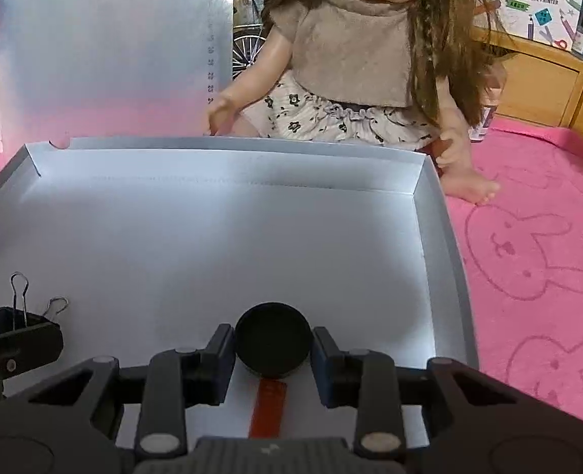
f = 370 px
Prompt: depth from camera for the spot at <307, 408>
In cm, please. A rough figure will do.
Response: 15cm

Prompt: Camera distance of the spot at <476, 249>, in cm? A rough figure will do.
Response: 22cm

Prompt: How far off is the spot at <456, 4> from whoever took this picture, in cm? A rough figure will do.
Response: 20cm

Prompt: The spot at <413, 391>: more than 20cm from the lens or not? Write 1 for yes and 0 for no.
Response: 0

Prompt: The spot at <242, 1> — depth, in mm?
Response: 252mm

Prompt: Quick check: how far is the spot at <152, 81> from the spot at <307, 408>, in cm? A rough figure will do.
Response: 26cm

